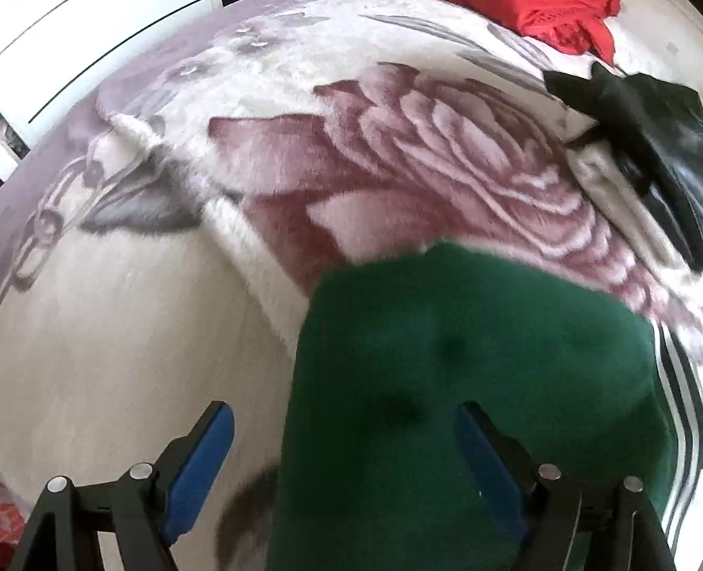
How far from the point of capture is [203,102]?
0.331m

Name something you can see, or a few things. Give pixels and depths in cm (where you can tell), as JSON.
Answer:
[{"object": "pale cloth", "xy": [604, 182], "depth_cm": 27.8}, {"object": "green garment", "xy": [471, 378]}]

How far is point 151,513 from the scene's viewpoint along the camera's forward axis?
0.051 m

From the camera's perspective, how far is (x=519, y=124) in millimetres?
352

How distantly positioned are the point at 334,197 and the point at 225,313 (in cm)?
12.8

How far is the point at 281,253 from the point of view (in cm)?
24.0

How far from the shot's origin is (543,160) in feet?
1.073

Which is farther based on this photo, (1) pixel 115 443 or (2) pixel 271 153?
(2) pixel 271 153

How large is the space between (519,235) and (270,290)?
8.74 inches

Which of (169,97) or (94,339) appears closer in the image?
(94,339)

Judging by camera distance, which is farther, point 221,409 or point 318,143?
point 318,143

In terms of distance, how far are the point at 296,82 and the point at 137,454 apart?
416 mm

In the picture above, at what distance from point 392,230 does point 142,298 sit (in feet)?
0.685

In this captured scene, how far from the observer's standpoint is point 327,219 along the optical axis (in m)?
0.255

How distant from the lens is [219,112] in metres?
0.317

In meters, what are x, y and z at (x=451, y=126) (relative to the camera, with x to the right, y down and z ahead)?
(0.112, -0.180, 0.322)

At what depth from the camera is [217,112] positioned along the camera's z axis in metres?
0.318

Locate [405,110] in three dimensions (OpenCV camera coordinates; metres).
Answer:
(0.060, -0.197, 0.324)
